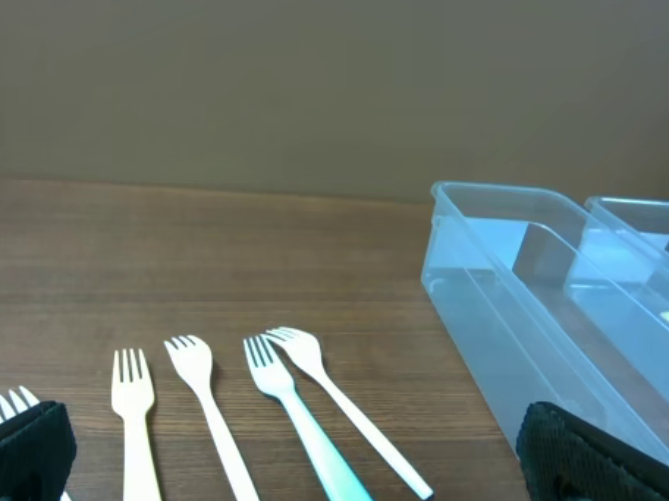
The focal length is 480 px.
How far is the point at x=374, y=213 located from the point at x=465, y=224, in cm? 24.1
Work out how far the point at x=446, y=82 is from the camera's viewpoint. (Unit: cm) 58.8
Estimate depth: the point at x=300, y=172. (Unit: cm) 62.0
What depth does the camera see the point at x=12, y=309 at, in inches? 14.0
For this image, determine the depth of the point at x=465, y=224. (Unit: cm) 38.0
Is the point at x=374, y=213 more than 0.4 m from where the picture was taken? Yes.
